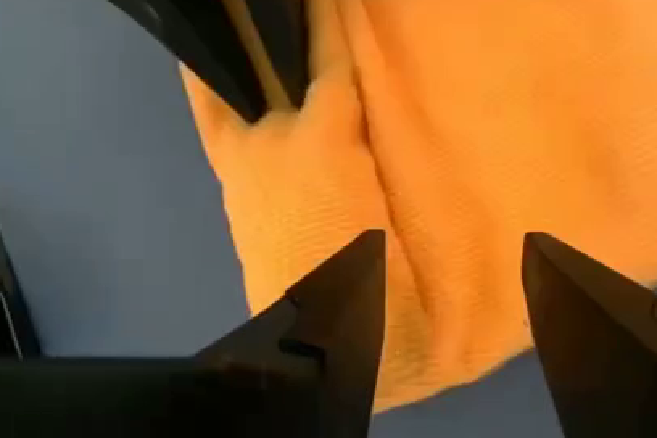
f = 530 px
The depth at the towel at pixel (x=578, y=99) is 145 millimetres.
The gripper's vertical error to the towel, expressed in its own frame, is 22 millimetres up.
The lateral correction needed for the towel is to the right.
